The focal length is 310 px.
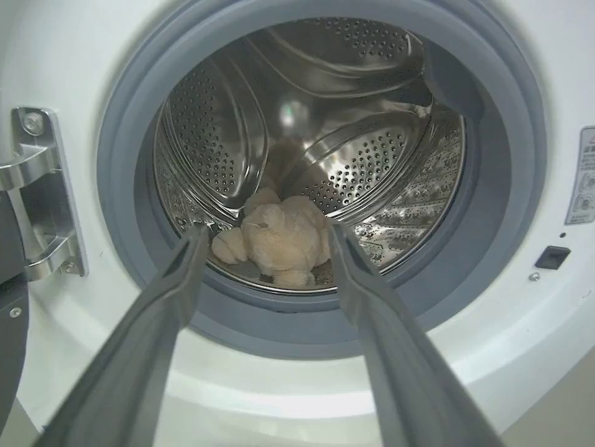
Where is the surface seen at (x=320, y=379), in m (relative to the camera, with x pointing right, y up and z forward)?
(0.024, -0.177, 0.348)

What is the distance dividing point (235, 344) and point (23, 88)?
27.6 cm

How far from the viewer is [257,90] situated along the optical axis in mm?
529

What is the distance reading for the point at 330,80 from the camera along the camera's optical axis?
0.522 metres

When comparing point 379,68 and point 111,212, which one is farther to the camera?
point 379,68

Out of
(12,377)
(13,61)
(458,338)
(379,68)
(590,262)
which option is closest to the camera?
(13,61)

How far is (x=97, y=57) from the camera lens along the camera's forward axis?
0.169 metres

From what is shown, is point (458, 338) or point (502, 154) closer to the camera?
point (502, 154)

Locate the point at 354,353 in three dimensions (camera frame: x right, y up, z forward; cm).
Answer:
(5.8, -13.7, 32.6)

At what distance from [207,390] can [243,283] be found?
0.411 ft

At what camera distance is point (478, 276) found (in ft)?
0.896

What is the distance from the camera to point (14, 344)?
20.0cm

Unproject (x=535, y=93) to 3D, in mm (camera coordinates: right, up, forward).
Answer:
(149, 82, 192)

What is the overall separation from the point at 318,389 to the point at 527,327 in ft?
0.740

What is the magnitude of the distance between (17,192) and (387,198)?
0.587 metres

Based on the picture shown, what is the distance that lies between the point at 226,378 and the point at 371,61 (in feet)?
1.701

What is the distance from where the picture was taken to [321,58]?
49.8 centimetres

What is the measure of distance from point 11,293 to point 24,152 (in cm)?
9.9

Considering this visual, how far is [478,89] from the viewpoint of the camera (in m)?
0.215

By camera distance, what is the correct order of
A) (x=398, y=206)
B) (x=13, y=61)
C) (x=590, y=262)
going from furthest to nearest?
(x=398, y=206)
(x=590, y=262)
(x=13, y=61)

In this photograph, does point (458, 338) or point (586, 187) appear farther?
point (458, 338)

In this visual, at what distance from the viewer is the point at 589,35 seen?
0.176m

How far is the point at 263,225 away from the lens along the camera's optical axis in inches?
18.82
